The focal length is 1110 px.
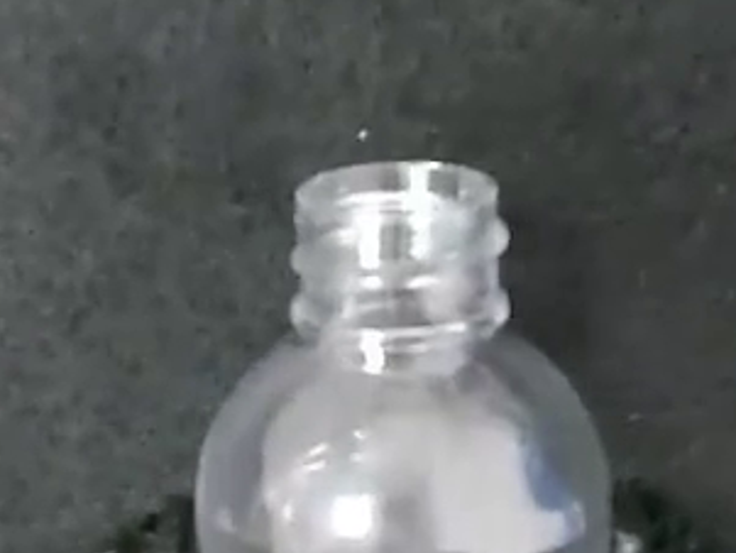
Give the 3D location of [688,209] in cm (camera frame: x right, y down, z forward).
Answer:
(3.4, -0.7, 12.1)

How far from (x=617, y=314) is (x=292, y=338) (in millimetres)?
36

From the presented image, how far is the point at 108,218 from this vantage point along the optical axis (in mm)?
120

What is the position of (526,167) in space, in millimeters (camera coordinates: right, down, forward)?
(17, -11, 119)

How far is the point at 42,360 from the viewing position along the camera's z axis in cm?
12.6

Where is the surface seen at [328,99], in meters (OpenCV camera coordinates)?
(-0.004, -0.018, 0.116)

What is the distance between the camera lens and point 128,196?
119mm

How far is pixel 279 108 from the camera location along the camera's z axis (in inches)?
4.58

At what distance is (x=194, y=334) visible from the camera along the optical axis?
12.5 cm

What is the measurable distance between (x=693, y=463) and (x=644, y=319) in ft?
0.065

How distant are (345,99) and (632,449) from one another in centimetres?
5.3

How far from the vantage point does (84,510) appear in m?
0.132

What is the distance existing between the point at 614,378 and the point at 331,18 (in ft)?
0.167

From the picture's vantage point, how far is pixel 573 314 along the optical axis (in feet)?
0.409

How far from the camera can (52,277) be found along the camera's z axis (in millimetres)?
122

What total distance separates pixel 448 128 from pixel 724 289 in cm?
3.6

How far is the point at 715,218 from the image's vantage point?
0.121 m
